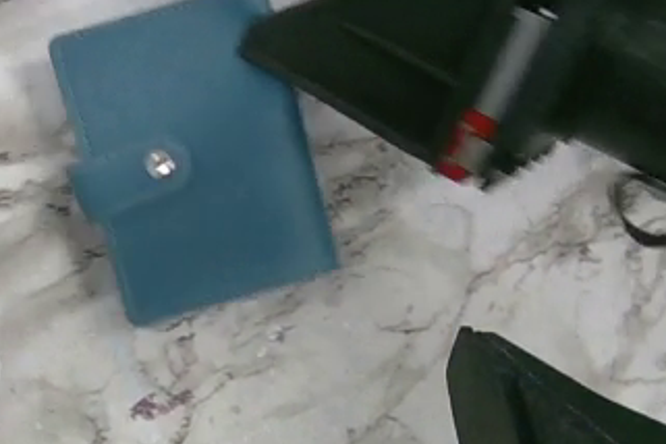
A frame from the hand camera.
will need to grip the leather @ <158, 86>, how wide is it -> 78 millimeters
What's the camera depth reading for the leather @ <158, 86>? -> 276 millimeters
